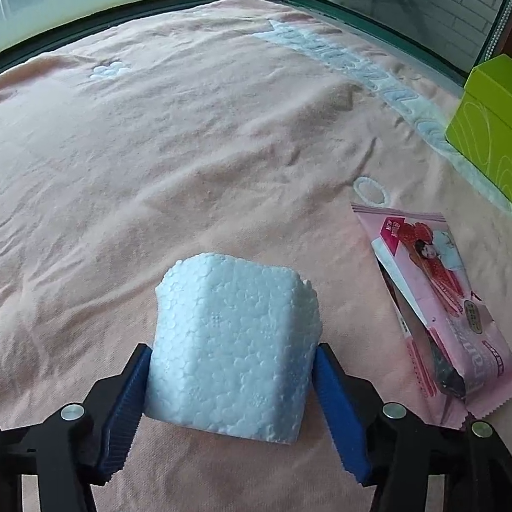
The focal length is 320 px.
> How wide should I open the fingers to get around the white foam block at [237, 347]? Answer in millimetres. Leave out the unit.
57
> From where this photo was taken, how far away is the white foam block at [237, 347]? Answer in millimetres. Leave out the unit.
102
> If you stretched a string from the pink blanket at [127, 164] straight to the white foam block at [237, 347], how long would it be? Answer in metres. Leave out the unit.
0.145
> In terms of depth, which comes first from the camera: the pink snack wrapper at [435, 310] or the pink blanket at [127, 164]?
pink snack wrapper
